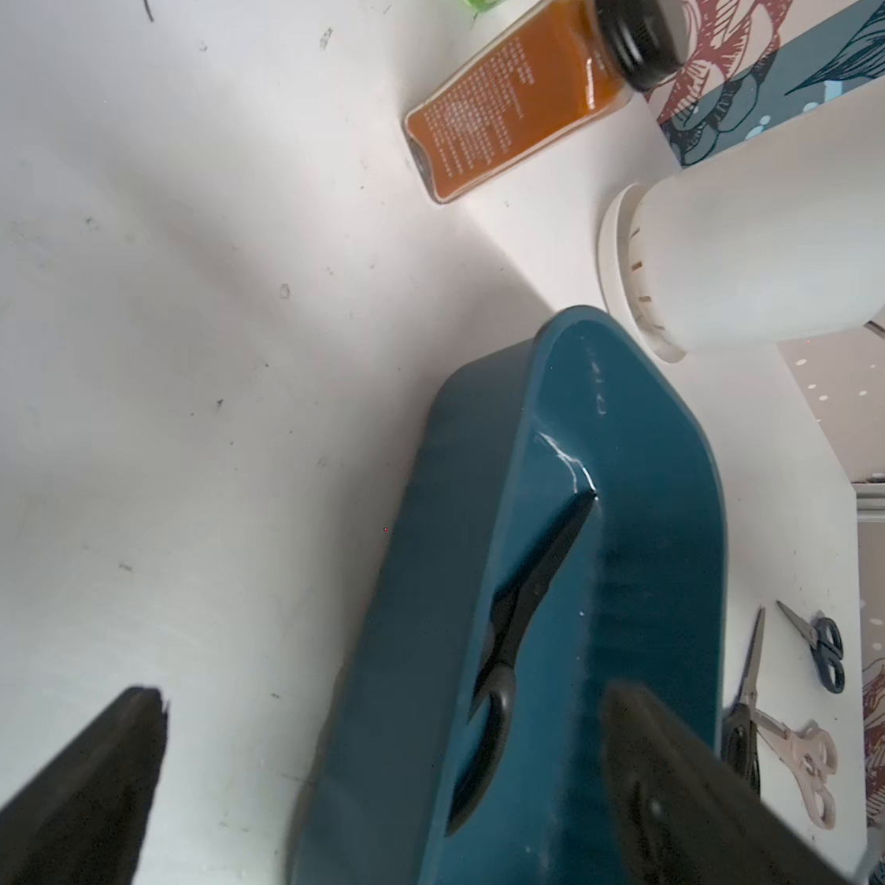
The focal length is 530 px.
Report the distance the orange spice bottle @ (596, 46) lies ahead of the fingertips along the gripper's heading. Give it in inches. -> 6.1 in
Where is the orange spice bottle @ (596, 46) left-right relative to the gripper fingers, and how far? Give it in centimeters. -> Right 7.3 cm
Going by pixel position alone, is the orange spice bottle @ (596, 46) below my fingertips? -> No
